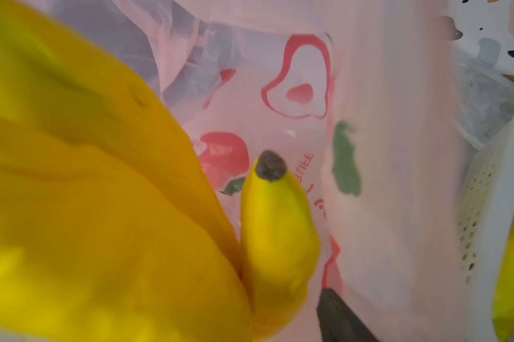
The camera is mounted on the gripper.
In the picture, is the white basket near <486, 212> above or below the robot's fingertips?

above

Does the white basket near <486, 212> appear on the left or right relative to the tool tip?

right

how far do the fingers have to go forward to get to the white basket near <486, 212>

75 mm

